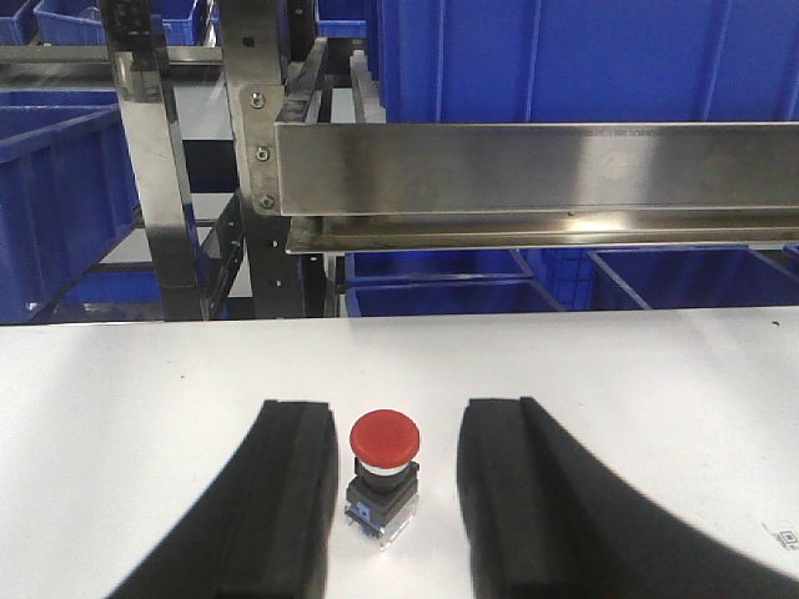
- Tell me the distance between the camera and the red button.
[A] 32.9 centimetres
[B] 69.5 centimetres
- A
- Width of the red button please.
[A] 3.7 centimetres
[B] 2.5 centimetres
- A
